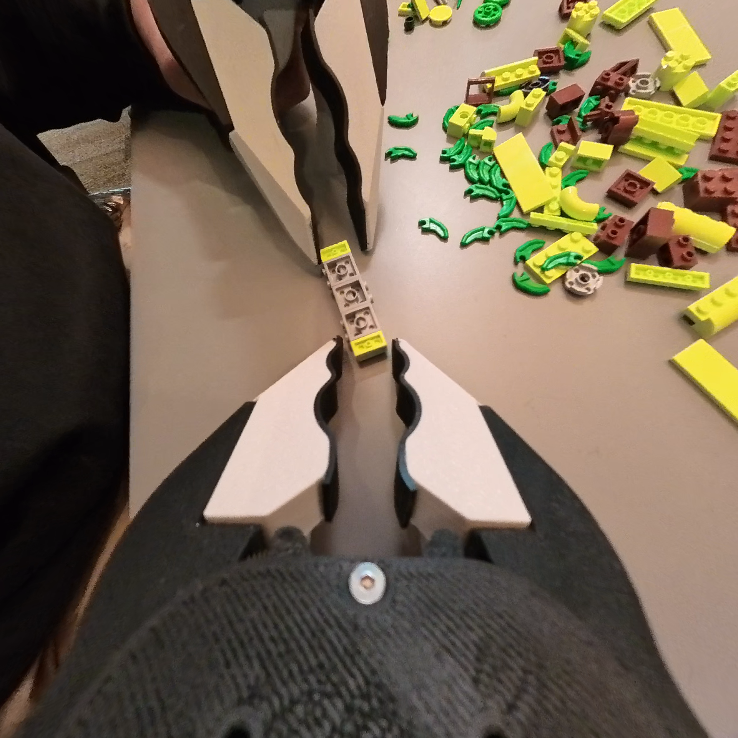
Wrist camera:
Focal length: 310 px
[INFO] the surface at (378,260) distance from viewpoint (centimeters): 17.4
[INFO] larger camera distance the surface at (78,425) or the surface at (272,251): surface at (272,251)
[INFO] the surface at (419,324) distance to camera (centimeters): 16.0
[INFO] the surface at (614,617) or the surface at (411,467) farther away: surface at (411,467)
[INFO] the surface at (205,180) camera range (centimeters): 20.7
